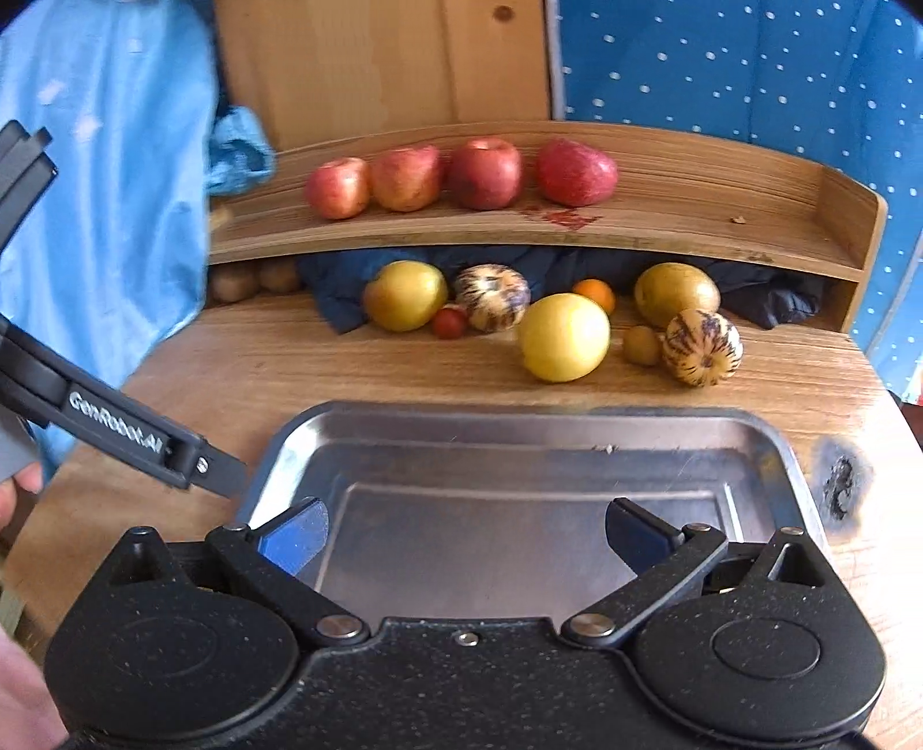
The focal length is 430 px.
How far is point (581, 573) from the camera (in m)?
0.183
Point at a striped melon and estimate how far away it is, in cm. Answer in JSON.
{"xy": [703, 347], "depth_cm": 23.5}
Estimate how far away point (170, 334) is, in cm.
38.4
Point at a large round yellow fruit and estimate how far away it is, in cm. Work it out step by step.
Position in the image: (562, 334)
Edge pixels: (520, 348), (609, 325)
Span in the image = √((609 - 520)² + (348 - 325)²) = 92 px
Physical span ≈ 5.7 cm
Distance = focal length · physical span / span in the image = 430 · 5.7 / 92 = 26.6 cm
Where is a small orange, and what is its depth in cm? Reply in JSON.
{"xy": [597, 290], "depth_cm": 30.9}
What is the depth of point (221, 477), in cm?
16.7
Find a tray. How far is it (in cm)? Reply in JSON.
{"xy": [476, 511], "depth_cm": 21.4}
